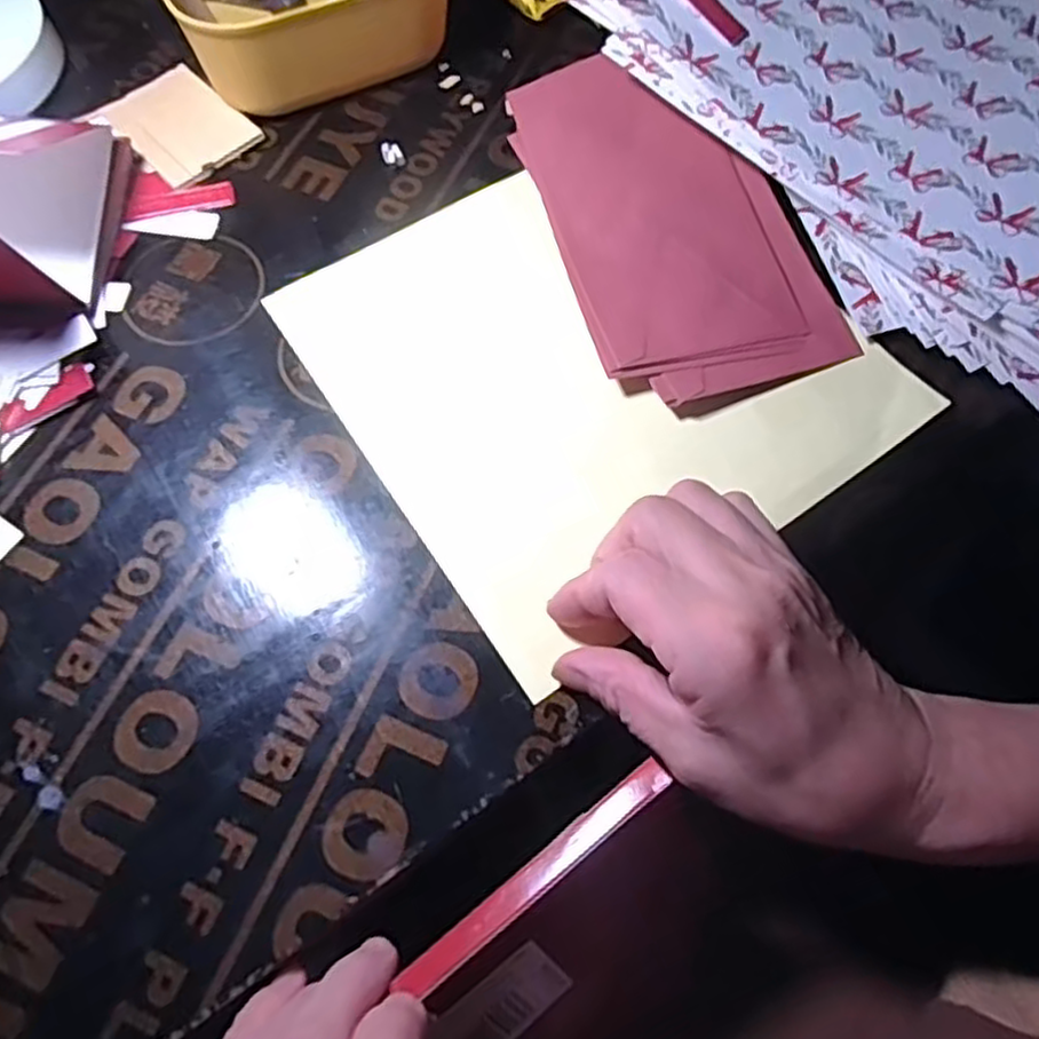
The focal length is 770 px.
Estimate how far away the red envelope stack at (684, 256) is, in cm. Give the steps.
Edges: (599, 54), (738, 395)
Actual size ≈ 17.3 cm
Size in pixels = √((738 − 599)² + (395 − 54)²) = 368 px
Depth = focal length × actual size ÷ size in pixels = 770 × 17.3 ÷ 368 = 36.2 cm
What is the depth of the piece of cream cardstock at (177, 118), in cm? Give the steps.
Edges: (90, 118), (265, 138)
Actual size ≈ 8.9 cm
Size in pixels = √((265 − 90)² + (138 − 118)²) = 176 px
Depth = focal length × actual size ÷ size in pixels = 770 × 8.9 ÷ 176 = 38.9 cm
